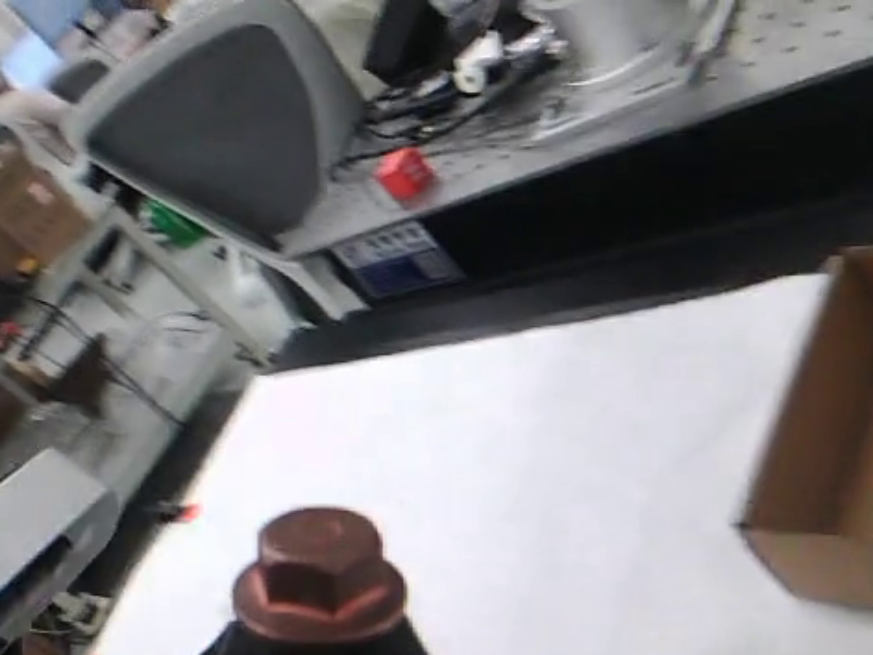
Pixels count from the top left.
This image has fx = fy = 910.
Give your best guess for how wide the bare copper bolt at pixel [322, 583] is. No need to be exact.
2 cm

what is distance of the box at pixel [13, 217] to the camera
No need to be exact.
243 cm

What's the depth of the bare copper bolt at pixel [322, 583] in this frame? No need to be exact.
10 cm

